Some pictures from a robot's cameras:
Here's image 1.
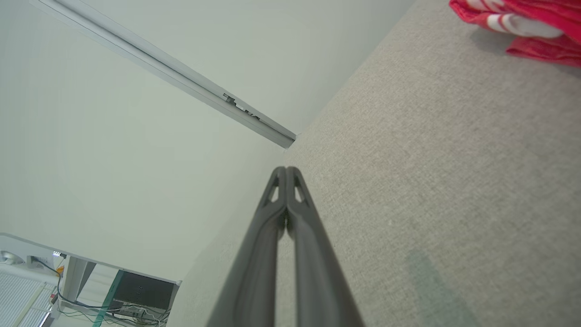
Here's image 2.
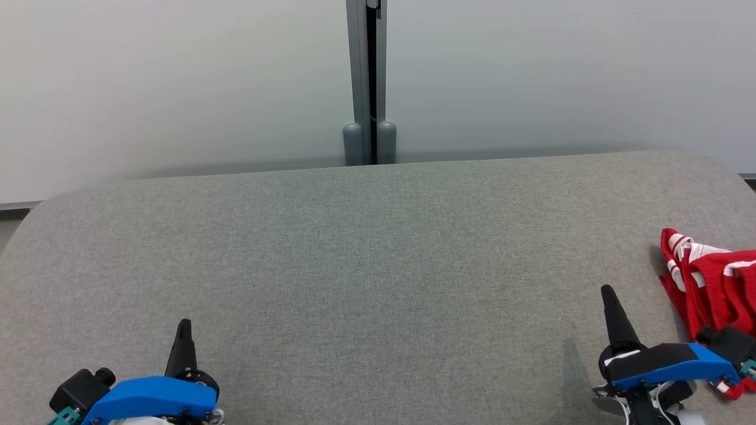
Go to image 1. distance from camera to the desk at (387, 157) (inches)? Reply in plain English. The distance from the camera to the desk at (387, 157) is 8.0 inches.
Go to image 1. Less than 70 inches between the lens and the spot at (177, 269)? Yes.
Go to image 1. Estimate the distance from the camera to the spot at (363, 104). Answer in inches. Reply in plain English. From where the picture was taken, the spot at (363, 104) is about 11.0 inches away.
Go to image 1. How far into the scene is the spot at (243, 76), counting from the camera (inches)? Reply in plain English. The camera depth at the spot at (243, 76) is 24.2 inches.
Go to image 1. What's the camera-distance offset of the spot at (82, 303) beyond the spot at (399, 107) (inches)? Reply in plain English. The distance from the camera to the spot at (82, 303) minus the distance to the spot at (399, 107) comes out to 44.9 inches.
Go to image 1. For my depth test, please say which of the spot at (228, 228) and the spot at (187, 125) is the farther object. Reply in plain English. For the spot at (228, 228) versus the spot at (187, 125), the deeper object is the spot at (187, 125).
